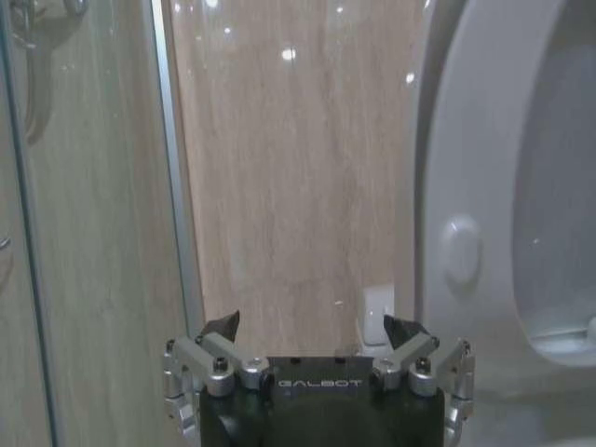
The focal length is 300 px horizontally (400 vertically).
- How far back from the lens is pixel (117, 53)? In millimeters, please.
- Roughly 675 mm.
- Tell me the distance between the camera and pixel (292, 197). In millimeters, please.
- Roughly 713 mm.
- How far into the scene is pixel (314, 172), counting from the camera? In millimeters, please.
- Roughly 709 mm.
- depth of pixel (313, 305)
In millimeters, please.
- Roughly 707 mm.
- How far back from the lens is pixel (359, 19)? In millimeters, please.
- Roughly 704 mm.
- Estimate depth: pixel (365, 265). In millimeters, please.
- Roughly 698 mm.
- Give me the range from the camera to pixel (58, 58). In millimeters, please.
- Roughly 684 mm.
